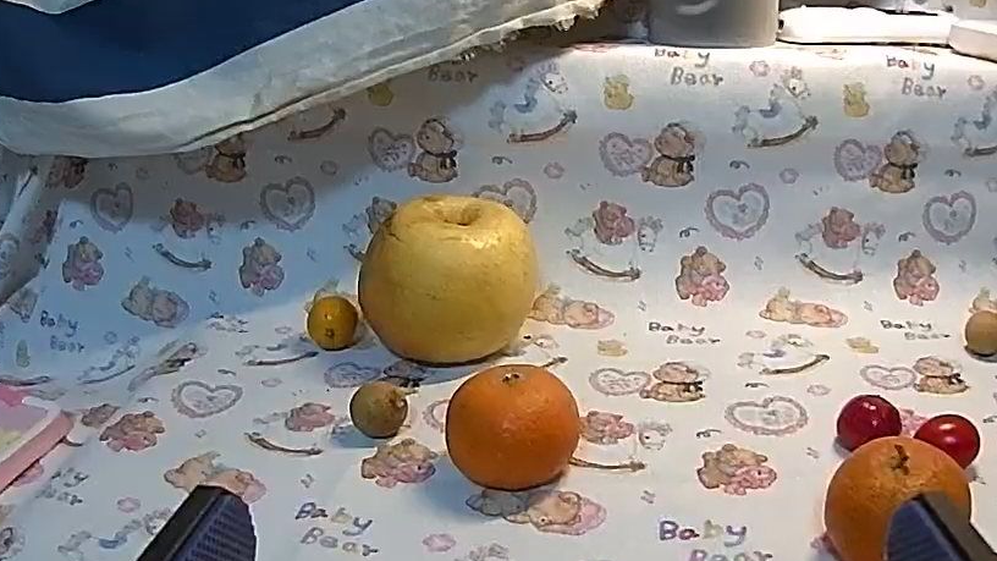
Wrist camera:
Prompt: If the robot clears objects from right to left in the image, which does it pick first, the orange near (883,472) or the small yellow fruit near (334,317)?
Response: The orange.

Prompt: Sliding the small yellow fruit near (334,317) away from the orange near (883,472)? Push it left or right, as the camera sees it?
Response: Left.

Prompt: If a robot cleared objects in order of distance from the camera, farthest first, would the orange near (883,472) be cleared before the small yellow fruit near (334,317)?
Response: No.

